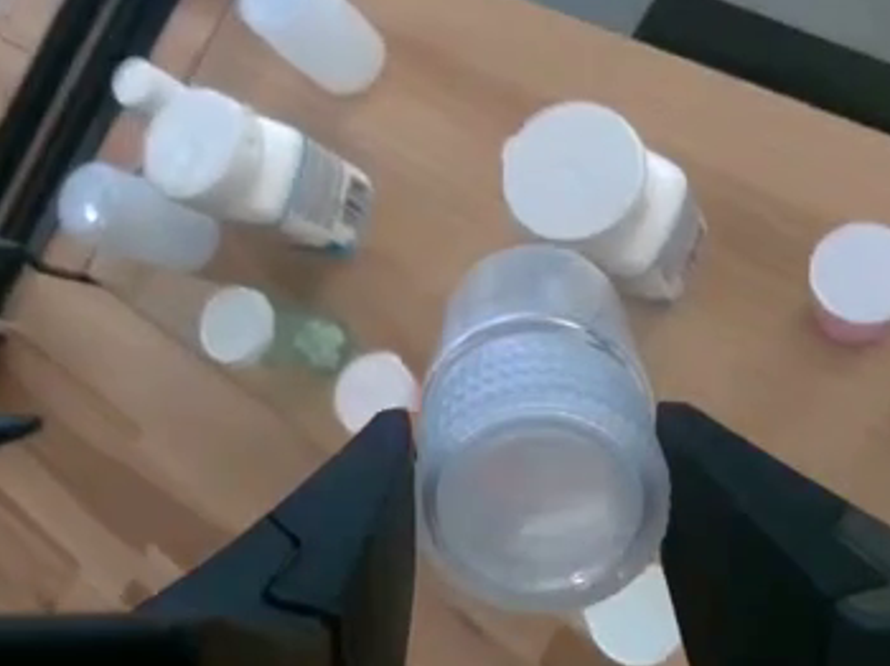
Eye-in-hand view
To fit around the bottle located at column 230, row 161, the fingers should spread 3.7 cm.
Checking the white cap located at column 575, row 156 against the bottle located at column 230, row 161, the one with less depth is the white cap.
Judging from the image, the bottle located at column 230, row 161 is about 8.8 cm long.
